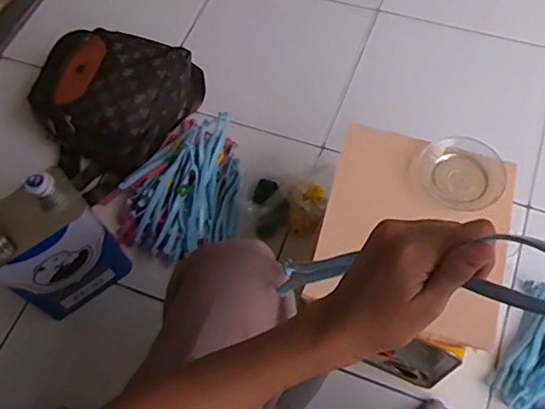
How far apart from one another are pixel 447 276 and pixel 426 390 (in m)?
0.606

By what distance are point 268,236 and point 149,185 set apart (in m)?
0.230

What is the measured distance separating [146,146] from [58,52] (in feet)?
0.846

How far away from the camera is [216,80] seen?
1160 millimetres

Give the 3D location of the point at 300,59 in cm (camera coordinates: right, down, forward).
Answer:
(6.2, -32.5, 120.8)

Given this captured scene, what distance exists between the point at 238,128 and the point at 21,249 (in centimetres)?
46.3

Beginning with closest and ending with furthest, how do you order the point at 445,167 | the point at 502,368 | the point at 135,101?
the point at 445,167 < the point at 502,368 < the point at 135,101

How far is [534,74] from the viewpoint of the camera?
112.4 cm

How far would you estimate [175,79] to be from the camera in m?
1.008

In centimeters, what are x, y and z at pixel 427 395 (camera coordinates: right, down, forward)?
(23.7, 29.2, 82.9)

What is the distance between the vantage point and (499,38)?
1162 millimetres

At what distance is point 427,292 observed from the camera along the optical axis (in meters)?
0.301

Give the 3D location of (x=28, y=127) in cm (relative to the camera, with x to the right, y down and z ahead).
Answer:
(-56.1, -17.6, 123.2)

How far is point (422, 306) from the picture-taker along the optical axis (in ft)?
0.998

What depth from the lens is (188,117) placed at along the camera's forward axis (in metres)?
1.090

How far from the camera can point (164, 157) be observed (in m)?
0.962

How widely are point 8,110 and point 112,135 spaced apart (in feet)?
1.226

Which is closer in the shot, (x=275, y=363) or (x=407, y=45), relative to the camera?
(x=275, y=363)

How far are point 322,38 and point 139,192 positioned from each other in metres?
0.558

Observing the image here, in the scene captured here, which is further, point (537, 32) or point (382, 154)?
point (537, 32)

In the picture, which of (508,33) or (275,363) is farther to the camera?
(508,33)

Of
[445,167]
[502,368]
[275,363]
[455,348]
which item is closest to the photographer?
[275,363]

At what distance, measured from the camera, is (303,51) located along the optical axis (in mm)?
1209
